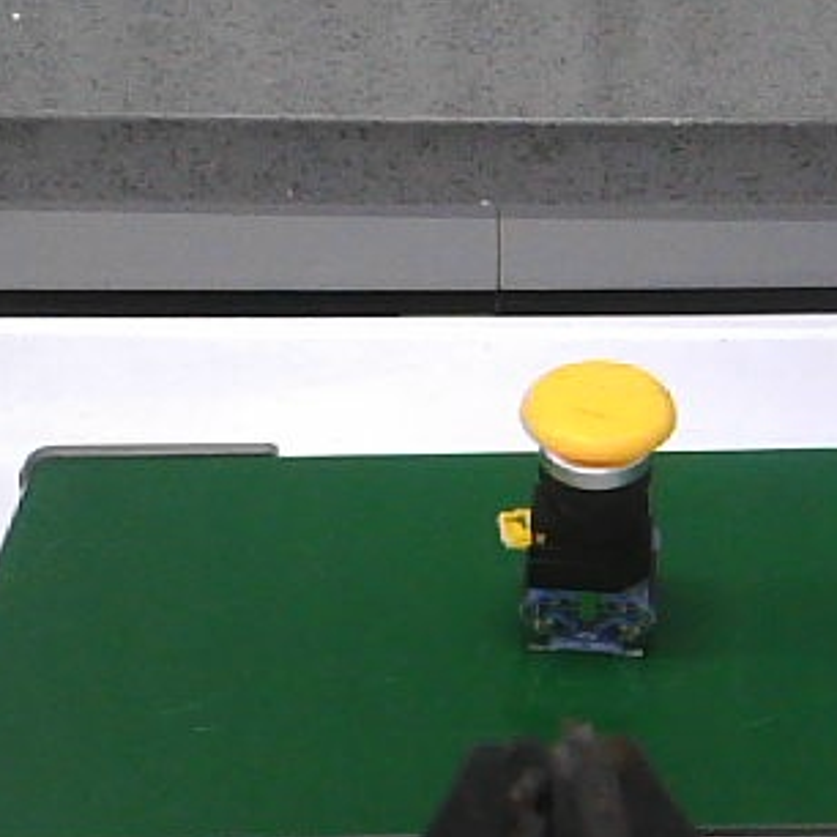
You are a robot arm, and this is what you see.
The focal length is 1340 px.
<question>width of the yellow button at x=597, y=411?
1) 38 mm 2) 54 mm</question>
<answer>1)</answer>
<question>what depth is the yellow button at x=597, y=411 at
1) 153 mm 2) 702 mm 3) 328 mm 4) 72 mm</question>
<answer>3)</answer>
